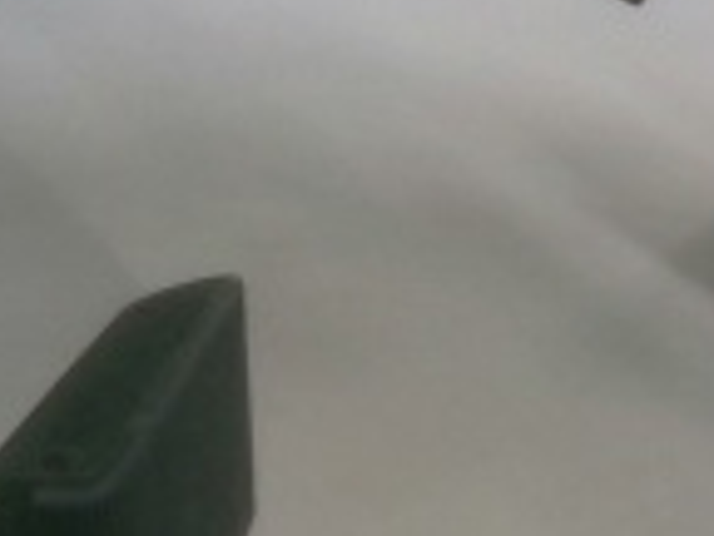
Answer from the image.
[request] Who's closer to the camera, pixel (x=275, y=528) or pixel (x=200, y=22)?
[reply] pixel (x=275, y=528)
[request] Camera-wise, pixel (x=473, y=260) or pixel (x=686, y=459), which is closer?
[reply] pixel (x=686, y=459)
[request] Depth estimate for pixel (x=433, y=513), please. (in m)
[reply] 0.208 m
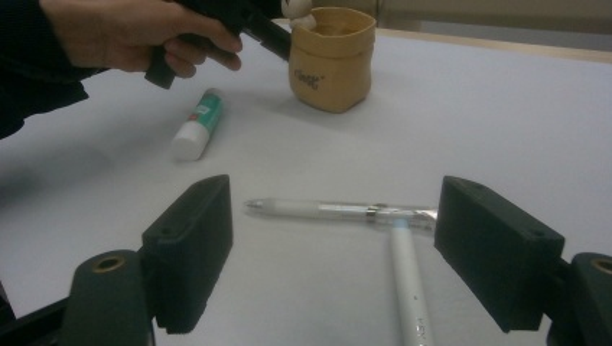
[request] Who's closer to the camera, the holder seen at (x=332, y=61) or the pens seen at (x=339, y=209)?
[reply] the pens
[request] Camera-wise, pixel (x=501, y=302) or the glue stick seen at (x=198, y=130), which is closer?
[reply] pixel (x=501, y=302)
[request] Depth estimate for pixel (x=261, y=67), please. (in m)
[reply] 0.432 m
